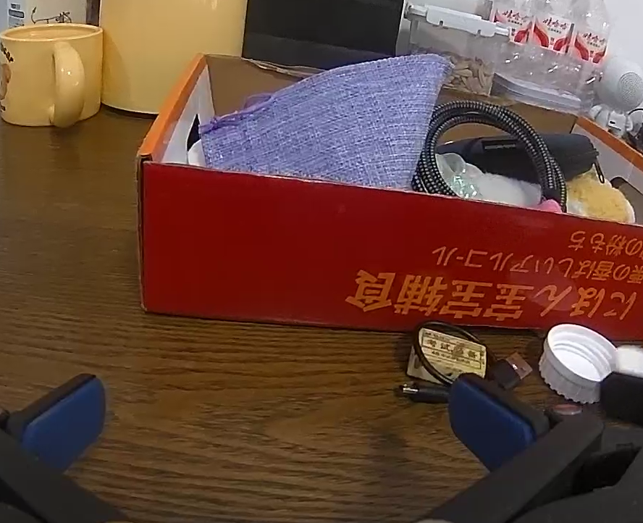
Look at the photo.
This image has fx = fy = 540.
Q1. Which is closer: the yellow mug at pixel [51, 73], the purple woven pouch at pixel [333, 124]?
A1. The closer one is the purple woven pouch.

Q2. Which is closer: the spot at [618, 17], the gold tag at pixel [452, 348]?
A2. The closer one is the gold tag at pixel [452, 348].

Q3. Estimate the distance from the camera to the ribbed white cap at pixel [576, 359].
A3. That's 22 cm.

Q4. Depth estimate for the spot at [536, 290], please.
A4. About 24 cm from the camera.

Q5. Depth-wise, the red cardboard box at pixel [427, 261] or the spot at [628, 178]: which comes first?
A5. That's the red cardboard box at pixel [427, 261].

